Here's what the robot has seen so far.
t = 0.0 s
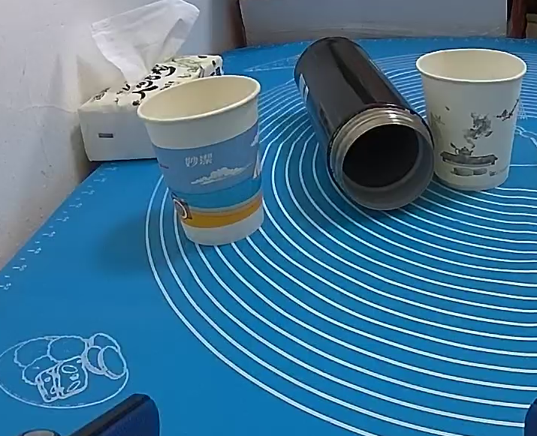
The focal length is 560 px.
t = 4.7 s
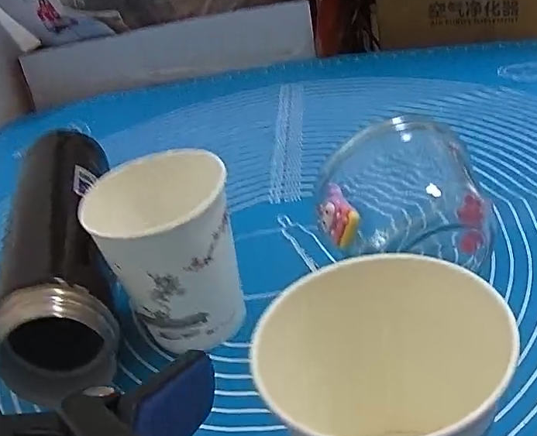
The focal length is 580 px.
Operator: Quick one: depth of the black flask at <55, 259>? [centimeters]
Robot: 25.8
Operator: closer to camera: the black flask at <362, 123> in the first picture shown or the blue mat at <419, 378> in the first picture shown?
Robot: blue mat
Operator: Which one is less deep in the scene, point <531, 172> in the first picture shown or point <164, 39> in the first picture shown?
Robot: point <531, 172> in the first picture shown
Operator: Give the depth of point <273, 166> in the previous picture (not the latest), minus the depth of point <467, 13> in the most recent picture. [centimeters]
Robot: -20.4
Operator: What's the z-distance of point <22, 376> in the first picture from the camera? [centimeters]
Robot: 26.3
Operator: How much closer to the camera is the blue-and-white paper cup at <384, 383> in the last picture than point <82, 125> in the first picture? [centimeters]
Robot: 28.8
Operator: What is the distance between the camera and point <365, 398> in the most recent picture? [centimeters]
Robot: 17.8
